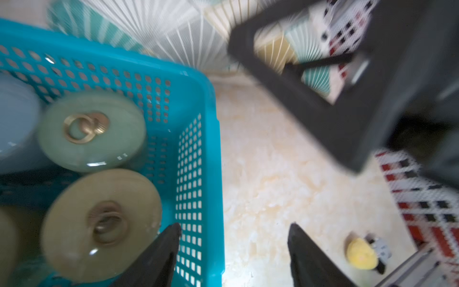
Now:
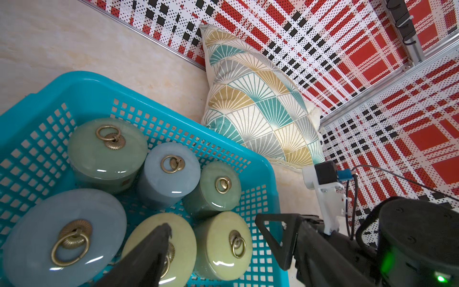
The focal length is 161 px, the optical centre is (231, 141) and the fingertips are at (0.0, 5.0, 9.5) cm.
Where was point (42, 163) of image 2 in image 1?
out of view
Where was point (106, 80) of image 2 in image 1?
out of view
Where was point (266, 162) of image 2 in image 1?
[196, 76]
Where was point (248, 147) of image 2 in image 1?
[161, 55]
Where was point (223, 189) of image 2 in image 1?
[83, 134]
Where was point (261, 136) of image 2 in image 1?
[178, 28]
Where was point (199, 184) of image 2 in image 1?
[37, 135]
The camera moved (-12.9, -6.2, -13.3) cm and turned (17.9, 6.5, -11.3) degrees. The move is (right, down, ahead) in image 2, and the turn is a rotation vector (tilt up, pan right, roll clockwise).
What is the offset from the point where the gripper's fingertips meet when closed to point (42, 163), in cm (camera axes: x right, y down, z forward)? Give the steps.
In image 1: out of view, so can't triangulate
Depth ≈ 18.9 cm
Right of the camera ≈ -22.3 cm
Down from the camera ≈ 2.4 cm
Offset = (right, down, depth) - fingertips = (-22.3, 2.4, 18.9) - (0.0, 5.0, 9.5) = (-22.3, -2.6, 9.4) cm
If I closed now, would that point be between the fingertips? no
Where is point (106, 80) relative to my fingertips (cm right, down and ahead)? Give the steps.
In image 1: out of view, so can't triangulate
Depth ≈ 21.5 cm
Right of the camera ≈ -16.7 cm
Down from the camera ≈ -7.7 cm
Offset = (right, down, depth) - fingertips = (-16.7, -7.7, 21.5) - (0.0, 5.0, 9.5) = (-16.7, -12.7, 12.0) cm
If I closed now, would that point be between the fingertips? no
